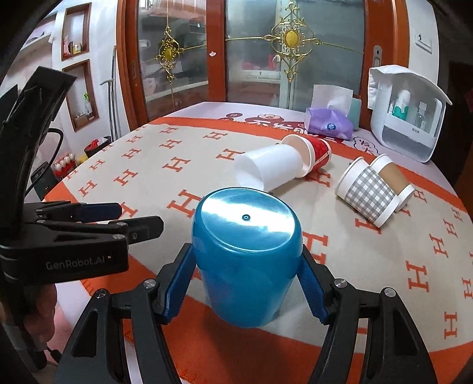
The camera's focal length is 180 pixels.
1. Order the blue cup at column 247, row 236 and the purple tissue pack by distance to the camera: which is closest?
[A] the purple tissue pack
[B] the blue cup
[B] the blue cup
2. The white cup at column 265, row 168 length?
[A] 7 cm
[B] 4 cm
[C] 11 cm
[C] 11 cm
